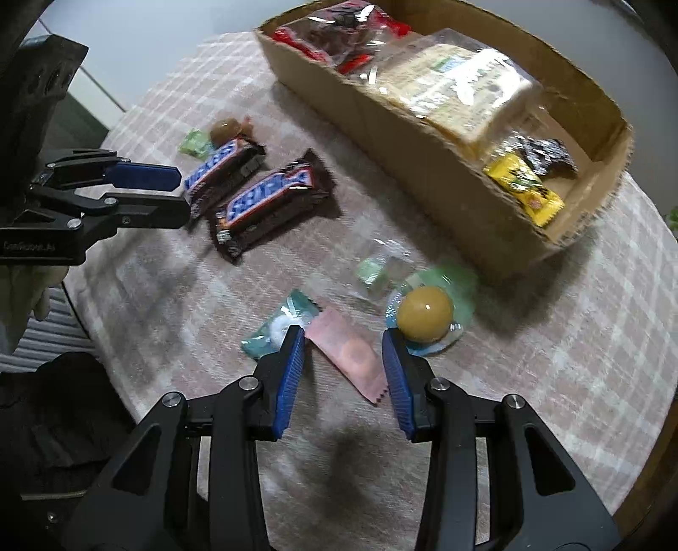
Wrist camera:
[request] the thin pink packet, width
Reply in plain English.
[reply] Somewhere near 1.9 centimeters.
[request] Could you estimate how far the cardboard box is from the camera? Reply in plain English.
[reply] It's about 8.8 centimeters away.
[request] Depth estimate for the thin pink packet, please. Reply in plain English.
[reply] About 12.3 centimeters.
